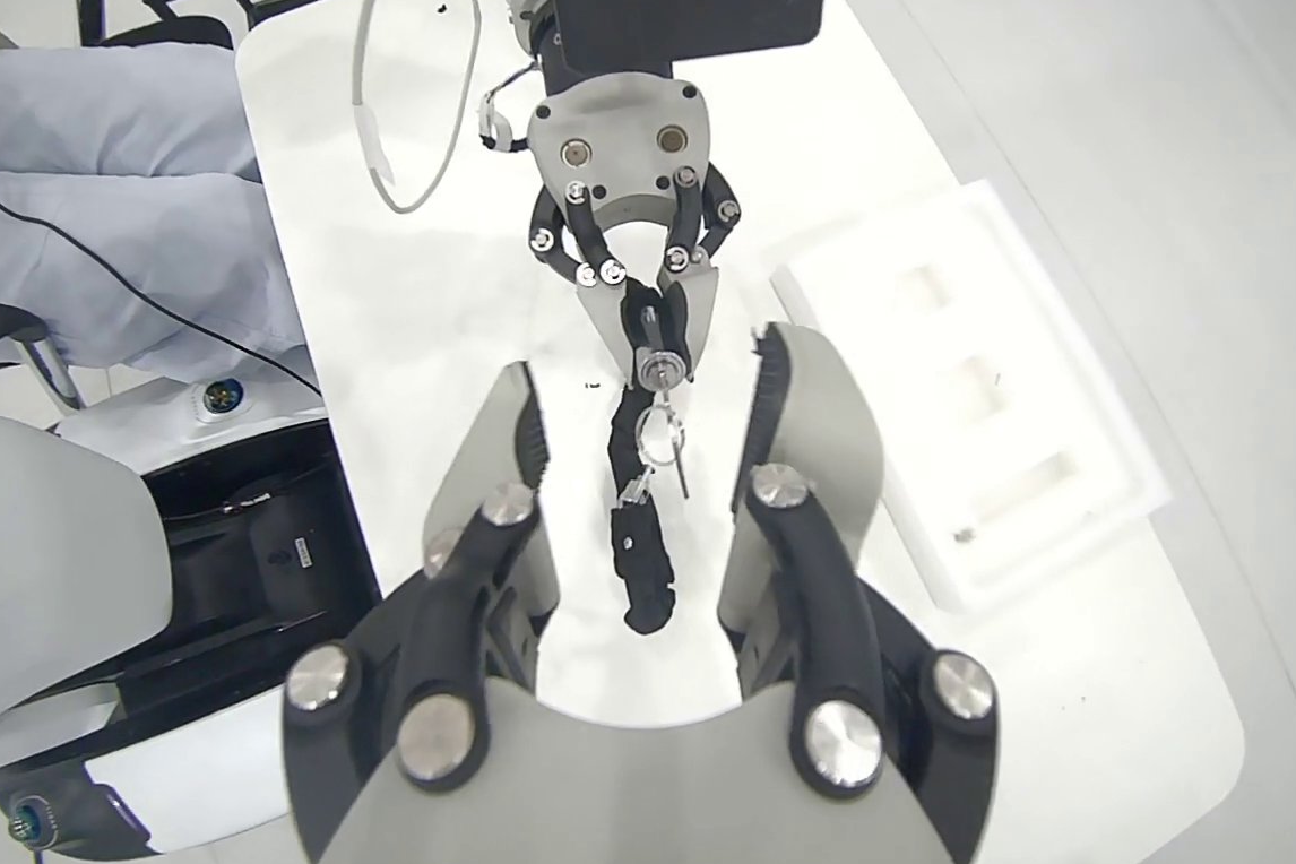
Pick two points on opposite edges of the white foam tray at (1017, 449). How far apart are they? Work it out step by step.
Real span ≈ 31.3 cm
Edge pixels: (880, 214), (1063, 568)
Span in pixels = √((1063 - 880)² + (568 - 214)²) = 399 px
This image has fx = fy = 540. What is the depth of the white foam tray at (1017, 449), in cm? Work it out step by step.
Depth = focal length × real span / span in pixels = 540 × 31.3 / 399 = 42.4 cm
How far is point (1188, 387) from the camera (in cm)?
108.6
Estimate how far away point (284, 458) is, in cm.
69.0
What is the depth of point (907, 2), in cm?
131.6
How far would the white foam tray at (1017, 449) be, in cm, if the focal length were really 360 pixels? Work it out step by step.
Depth = focal length × real span / span in pixels = 360 × 31.3 / 399 = 28.2 cm
